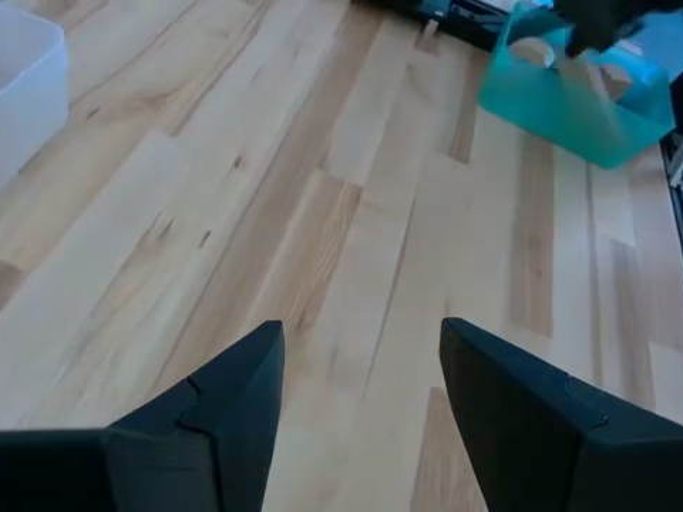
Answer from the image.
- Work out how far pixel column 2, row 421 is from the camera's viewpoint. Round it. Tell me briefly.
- Pixel column 2, row 421 lies at roughly 23 centimeters from the camera.
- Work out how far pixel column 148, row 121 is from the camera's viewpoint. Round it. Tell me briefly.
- Pixel column 148, row 121 lies at roughly 36 centimeters from the camera.
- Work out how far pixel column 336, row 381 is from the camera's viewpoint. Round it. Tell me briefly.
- Pixel column 336, row 381 lies at roughly 30 centimeters from the camera.
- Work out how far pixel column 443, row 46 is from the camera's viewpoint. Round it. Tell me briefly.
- Pixel column 443, row 46 lies at roughly 55 centimeters from the camera.
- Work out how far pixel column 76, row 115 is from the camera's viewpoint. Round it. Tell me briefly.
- Pixel column 76, row 115 lies at roughly 35 centimeters from the camera.
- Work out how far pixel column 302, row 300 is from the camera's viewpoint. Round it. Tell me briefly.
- Pixel column 302, row 300 lies at roughly 32 centimeters from the camera.
